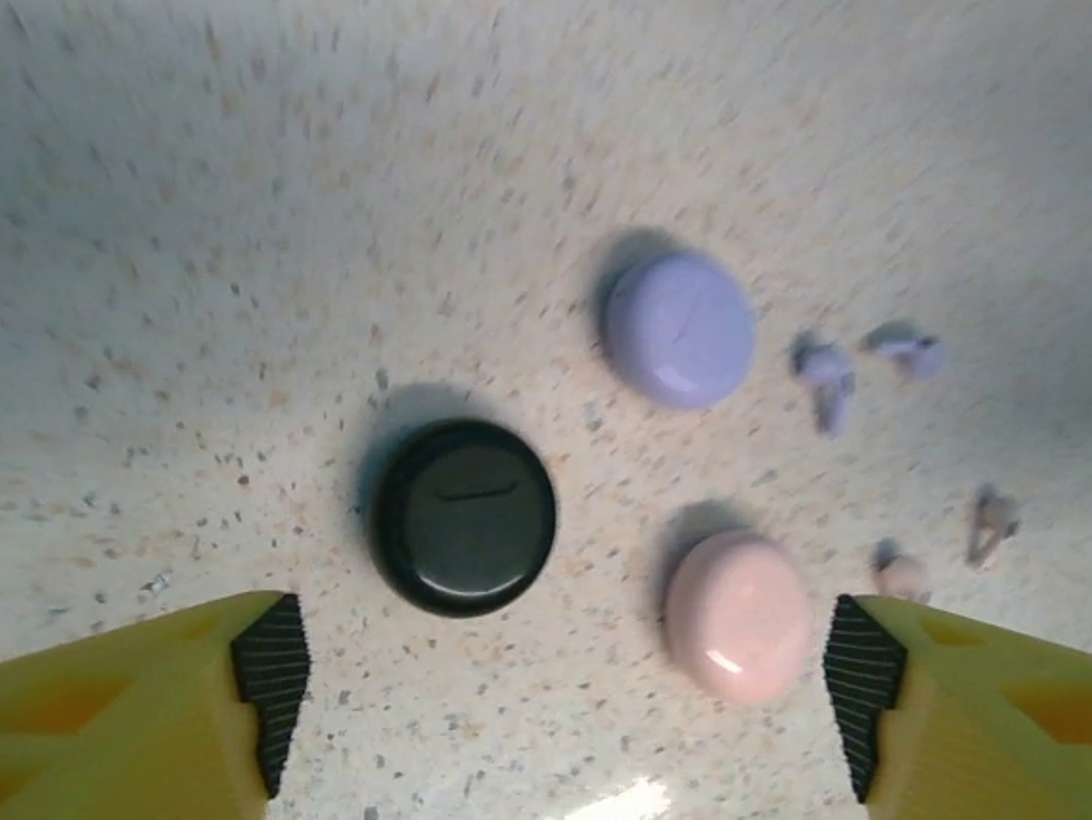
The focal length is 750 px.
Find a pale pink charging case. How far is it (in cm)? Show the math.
Location: (736, 598)
Edges: (738, 531), (738, 702)
Size in pixels = 702 - 531 = 171 px
Real size ≈ 4.8 cm
Distance = focal length * real size / size in pixels = 750 * 4.8 / 171 = 21.1 cm
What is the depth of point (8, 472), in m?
0.153
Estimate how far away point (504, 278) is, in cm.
21.5
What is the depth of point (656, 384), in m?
0.217
